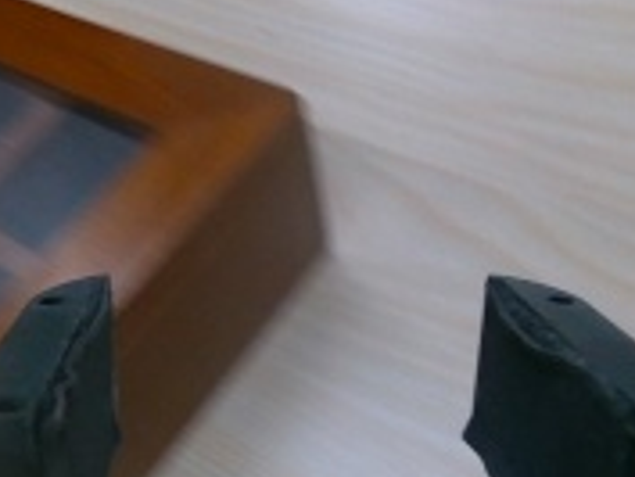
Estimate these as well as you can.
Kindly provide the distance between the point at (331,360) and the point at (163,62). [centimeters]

9.1 cm

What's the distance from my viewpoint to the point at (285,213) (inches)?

7.9 in

